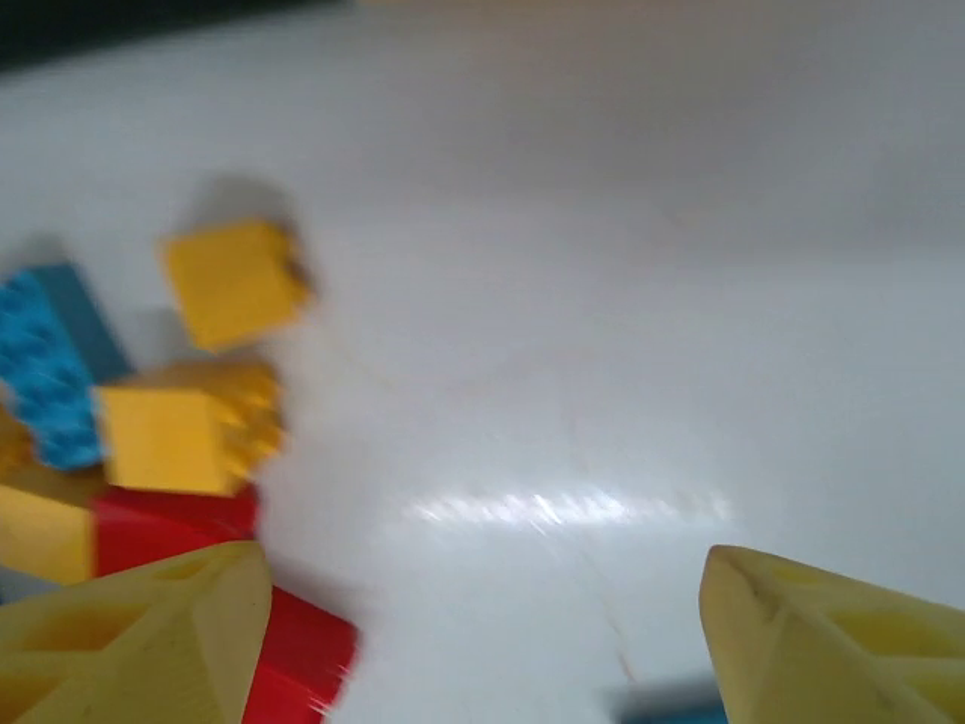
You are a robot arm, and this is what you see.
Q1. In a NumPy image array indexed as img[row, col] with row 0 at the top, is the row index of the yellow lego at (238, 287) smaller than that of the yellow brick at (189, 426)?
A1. Yes

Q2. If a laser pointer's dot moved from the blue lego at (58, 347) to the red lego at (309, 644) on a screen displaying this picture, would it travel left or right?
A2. Right

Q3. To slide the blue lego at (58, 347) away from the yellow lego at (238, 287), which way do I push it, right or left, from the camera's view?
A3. Left

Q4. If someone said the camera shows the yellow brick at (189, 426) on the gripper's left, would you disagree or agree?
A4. Agree

